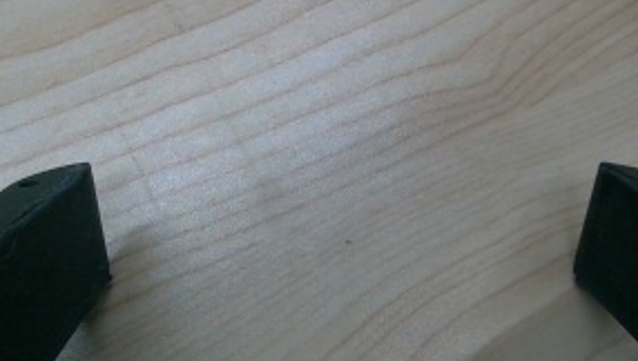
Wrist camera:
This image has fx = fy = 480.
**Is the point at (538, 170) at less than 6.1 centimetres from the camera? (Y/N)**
N

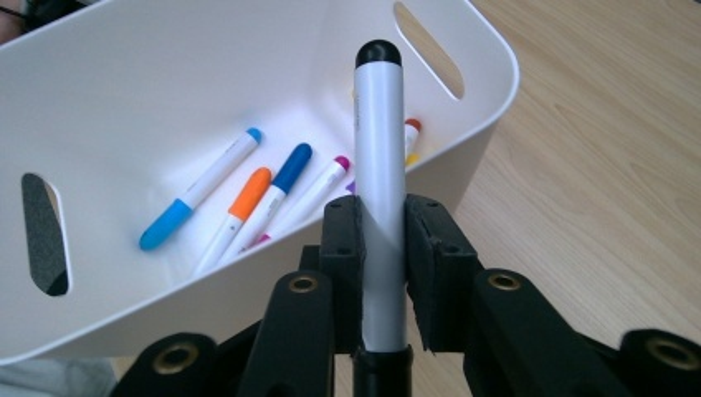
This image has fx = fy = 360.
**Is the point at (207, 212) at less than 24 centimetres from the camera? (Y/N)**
N

